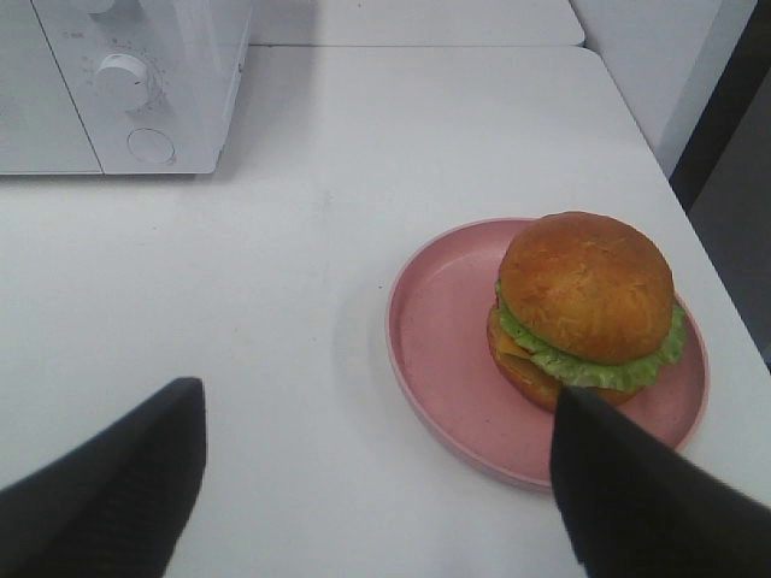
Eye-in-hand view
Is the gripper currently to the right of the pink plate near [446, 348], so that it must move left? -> No
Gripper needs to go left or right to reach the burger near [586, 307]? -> Right
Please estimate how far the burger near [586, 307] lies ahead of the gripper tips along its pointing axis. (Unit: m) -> Approx. 0.201 m
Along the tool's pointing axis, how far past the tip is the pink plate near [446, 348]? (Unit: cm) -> Approx. 26.6 cm
